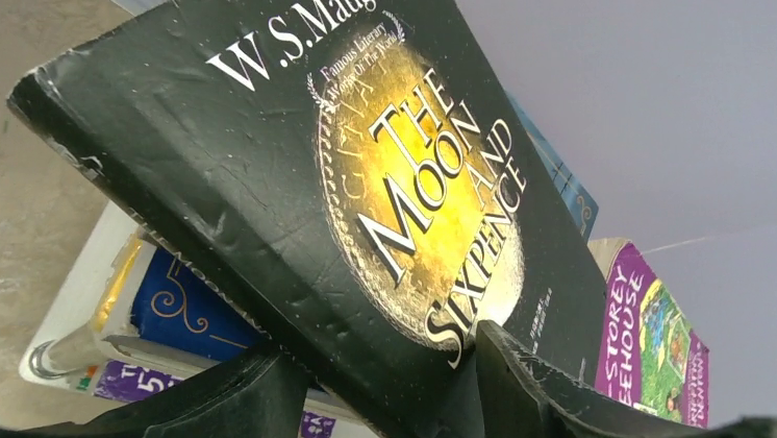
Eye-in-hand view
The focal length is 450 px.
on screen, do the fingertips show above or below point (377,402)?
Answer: above
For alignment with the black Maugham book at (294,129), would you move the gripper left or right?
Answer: left
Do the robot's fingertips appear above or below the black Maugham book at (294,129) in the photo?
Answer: below
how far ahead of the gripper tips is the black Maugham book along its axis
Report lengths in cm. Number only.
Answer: 2.0
